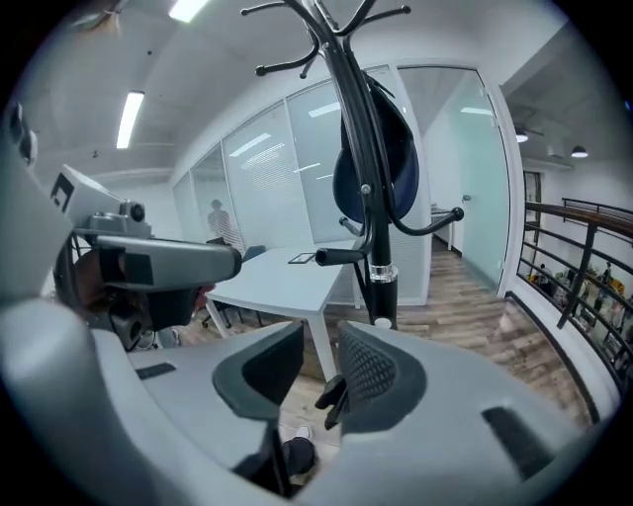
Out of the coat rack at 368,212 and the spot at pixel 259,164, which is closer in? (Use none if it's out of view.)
coat rack at 368,212
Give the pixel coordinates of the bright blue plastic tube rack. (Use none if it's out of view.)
none
